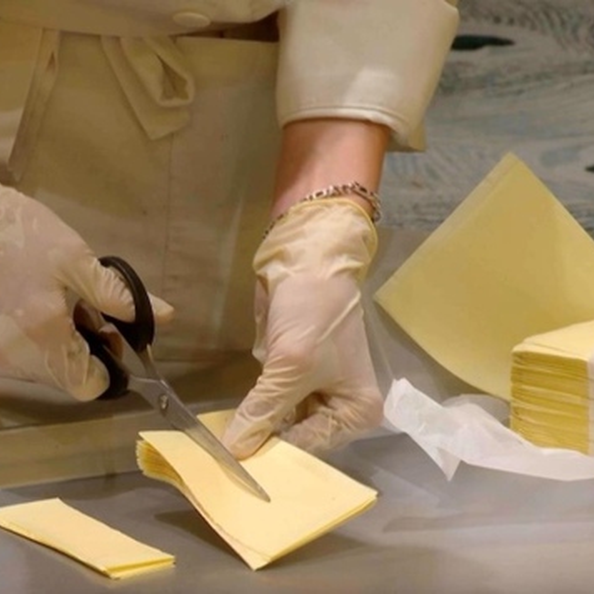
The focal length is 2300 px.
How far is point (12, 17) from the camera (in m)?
1.459
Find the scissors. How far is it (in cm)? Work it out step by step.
Location: (152, 376)
Edges: (99, 259), (267, 501)
Apparent span = √((267 - 99)² + (501 - 259)²) = 295 px
Real span ≈ 17.6 cm
Distance from the camera = focal length × real span / apparent span = 2300 × 17.6 / 295 = 137.2 cm
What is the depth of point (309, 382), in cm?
138.8
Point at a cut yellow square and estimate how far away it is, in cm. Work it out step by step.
Location: (242, 509)
Edges: (139, 456), (362, 511)
Apparent span = √((362 - 139)² + (511 - 456)²) = 230 px
Real span ≈ 12.9 cm
Distance from the camera = focal length × real span / apparent span = 2300 × 12.9 / 230 = 129.0 cm
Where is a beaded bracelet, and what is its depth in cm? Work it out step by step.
Location: (336, 194)
Edges: (264, 231), (377, 194)
Apparent span = √((377 - 264)² + (231 - 194)²) = 119 px
Real span ≈ 7.5 cm
Distance from the camera = focal length × real span / apparent span = 2300 × 7.5 / 119 = 145.0 cm
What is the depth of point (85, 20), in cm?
146.2
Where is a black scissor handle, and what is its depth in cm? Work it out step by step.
Location: (127, 329)
Edges: (112, 397), (129, 264)
Apparent span = √((129 - 112)² + (397 - 264)²) = 134 px
Real span ≈ 8.1 cm
Distance from the camera = focal length × real span / apparent span = 2300 × 8.1 / 134 = 139.0 cm
